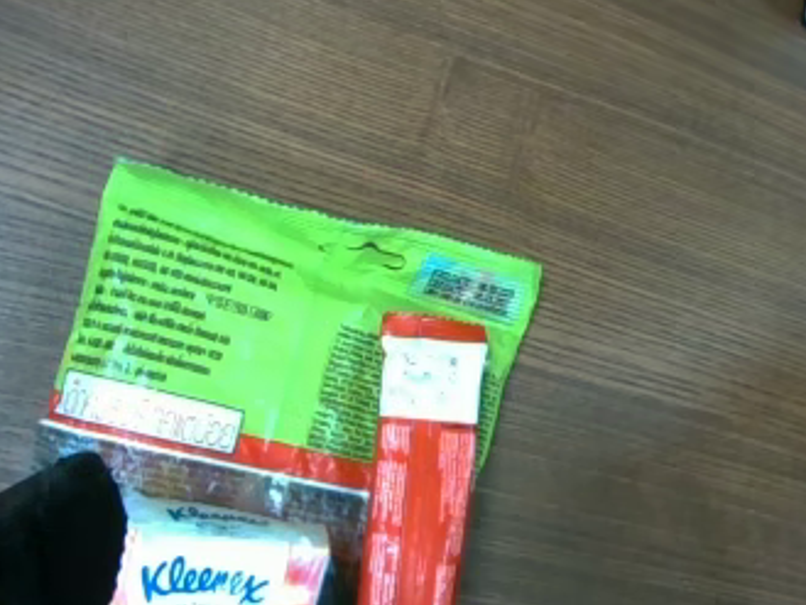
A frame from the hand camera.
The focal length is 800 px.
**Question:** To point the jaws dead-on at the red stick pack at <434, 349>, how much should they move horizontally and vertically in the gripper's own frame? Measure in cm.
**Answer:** 2.6 centimetres to the left; 7.3 centimetres down.

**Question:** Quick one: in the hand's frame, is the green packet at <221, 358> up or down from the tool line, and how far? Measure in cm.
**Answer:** 6.5 centimetres down.

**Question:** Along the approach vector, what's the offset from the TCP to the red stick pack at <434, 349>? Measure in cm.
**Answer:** 13.2 centimetres.

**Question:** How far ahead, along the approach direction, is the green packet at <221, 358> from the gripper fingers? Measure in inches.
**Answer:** 4.6 inches.

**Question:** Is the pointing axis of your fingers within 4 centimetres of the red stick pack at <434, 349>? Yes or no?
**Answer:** No.

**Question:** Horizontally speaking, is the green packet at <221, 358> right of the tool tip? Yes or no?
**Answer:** No.

